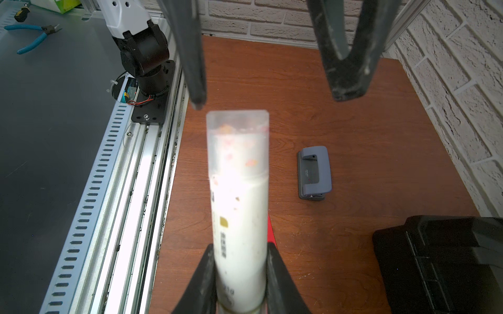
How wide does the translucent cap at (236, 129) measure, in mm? 22 mm
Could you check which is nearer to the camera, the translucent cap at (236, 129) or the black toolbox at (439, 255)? the translucent cap
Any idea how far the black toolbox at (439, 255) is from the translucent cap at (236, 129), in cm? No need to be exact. 35 cm
